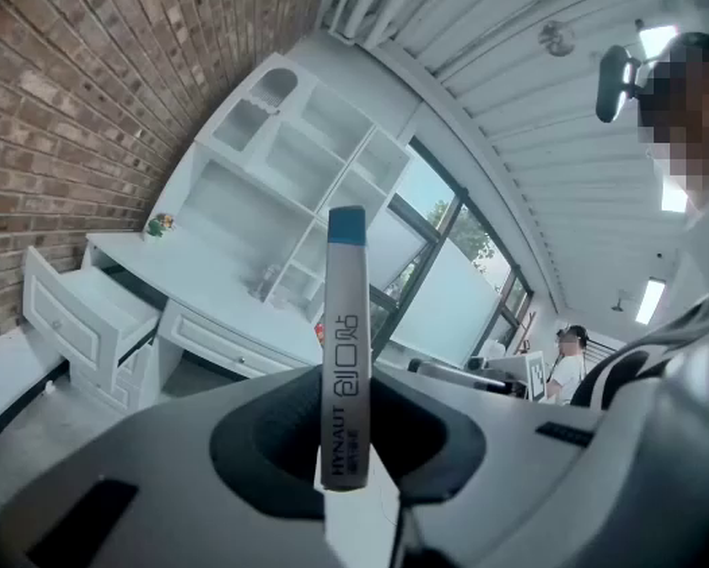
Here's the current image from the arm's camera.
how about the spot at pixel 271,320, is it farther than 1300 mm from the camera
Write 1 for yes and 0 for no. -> 0
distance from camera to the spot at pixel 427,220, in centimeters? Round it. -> Depth: 178 cm.
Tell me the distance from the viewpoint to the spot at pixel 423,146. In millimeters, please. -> It's roughly 1613 mm from the lens.
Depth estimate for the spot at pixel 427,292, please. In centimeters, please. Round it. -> Around 198 cm.
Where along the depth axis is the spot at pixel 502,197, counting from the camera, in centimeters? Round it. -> 181 cm.
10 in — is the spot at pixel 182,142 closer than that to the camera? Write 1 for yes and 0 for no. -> 0
